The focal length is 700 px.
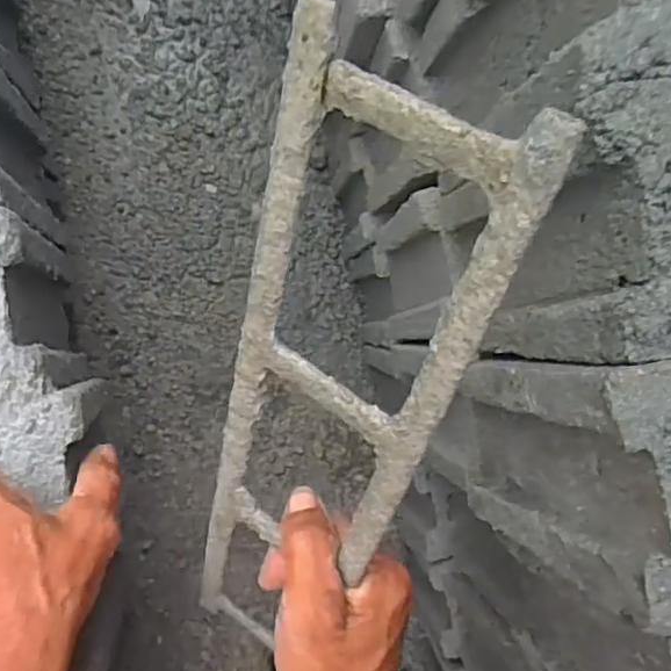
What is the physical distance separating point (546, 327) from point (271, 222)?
135 mm

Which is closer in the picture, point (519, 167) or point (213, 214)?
point (519, 167)

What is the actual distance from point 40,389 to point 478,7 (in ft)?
0.951

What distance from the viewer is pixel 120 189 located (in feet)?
2.606

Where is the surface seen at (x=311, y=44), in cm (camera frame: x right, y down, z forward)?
(-0.7, -8.2, 20.1)

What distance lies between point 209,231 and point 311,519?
1.741ft

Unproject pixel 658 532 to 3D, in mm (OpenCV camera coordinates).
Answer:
(114, 69, 244)

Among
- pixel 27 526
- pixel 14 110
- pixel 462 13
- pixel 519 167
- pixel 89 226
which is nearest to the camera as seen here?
pixel 519 167

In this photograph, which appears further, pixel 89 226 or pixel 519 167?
pixel 89 226

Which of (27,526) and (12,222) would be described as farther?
(12,222)

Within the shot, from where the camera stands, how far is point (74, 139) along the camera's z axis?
30.88 inches

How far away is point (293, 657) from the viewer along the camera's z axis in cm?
31.2

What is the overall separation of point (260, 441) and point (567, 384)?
578 millimetres

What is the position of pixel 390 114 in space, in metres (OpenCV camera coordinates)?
(0.015, -0.062, 0.199)

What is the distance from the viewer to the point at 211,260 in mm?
809

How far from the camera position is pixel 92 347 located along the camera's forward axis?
2.582 feet

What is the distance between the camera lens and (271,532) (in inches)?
13.82

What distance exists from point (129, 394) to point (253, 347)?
0.546 m

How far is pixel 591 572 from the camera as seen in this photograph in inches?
11.00

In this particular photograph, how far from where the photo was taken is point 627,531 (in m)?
0.265

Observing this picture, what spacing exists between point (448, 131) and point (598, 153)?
0.261ft

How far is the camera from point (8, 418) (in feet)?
1.175

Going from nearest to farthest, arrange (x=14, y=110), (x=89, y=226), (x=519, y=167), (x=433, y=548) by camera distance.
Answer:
(x=519, y=167) → (x=14, y=110) → (x=433, y=548) → (x=89, y=226)
